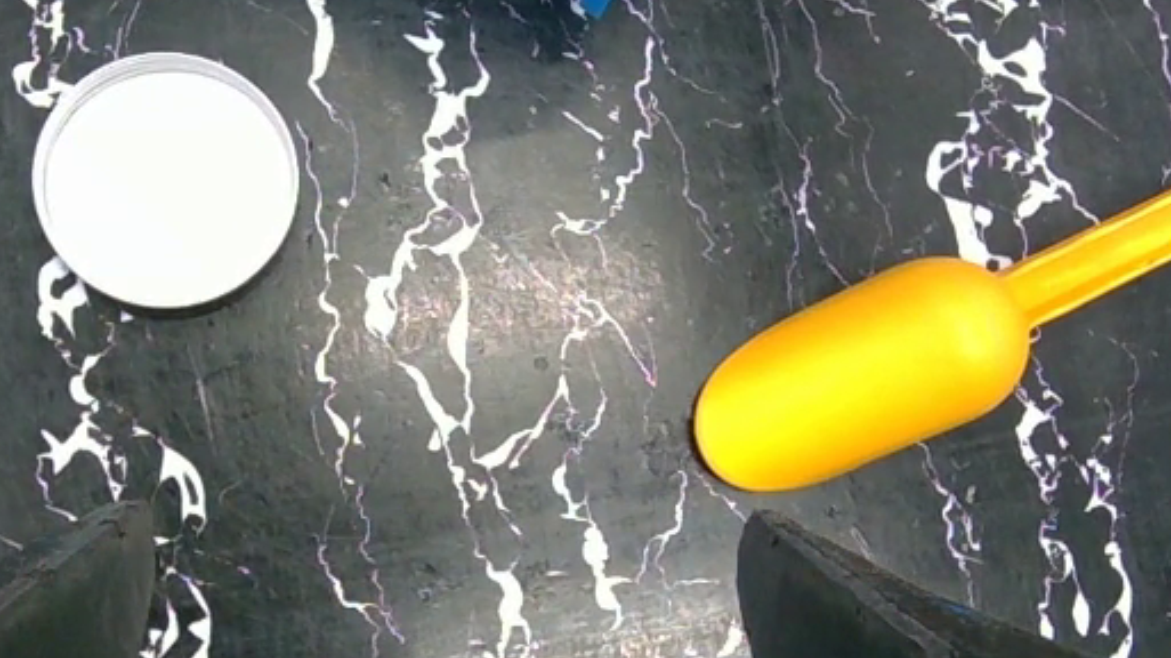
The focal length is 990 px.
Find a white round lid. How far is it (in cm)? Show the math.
Pixel: (163, 163)
Endpoints: (48, 121), (282, 239)
Size in the image = √((282 - 48)² + (239 - 121)²) = 262 px
Actual size ≈ 8.6 cm
Distance from the camera = focal length × actual size / size in the image = 990 × 8.6 / 262 = 32.5 cm
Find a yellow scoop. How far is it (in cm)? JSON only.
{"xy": [889, 364], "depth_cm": 32.0}
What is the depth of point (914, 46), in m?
0.367
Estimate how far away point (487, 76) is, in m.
0.348
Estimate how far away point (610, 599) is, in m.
0.340
